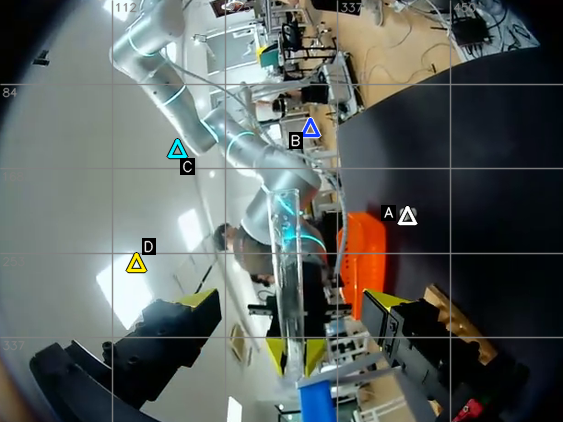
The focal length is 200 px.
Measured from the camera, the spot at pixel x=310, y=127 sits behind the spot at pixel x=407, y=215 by 422 cm.
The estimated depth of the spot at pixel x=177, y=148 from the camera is 298 cm.
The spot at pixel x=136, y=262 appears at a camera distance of 163 cm.
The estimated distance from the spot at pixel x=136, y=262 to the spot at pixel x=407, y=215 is 229 cm.
